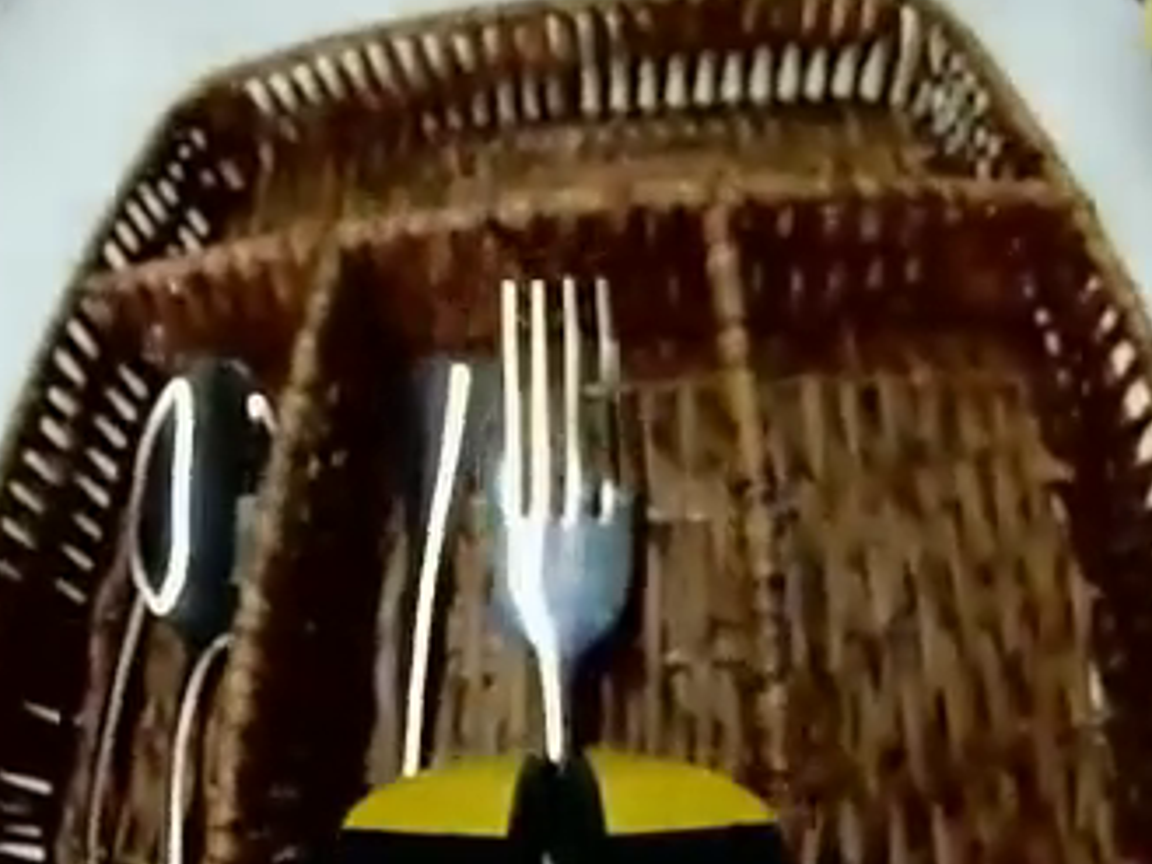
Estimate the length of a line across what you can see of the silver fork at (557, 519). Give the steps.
Physical size ≈ 2.7 cm
Edges: (495, 519), (632, 519)
Size in pixels = 632 − 495 = 137 px
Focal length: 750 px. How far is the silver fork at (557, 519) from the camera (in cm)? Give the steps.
Distance = focal length × physical size / size in pixels = 750 × 2.7 / 137 = 14.8 cm
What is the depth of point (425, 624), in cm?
15.0
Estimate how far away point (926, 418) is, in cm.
15.2
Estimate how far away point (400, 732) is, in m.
0.14
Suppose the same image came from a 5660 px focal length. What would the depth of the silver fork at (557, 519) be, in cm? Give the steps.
Distance = focal length × physical size / size in pixels = 5660 × 2.7 / 137 = 111.5 cm
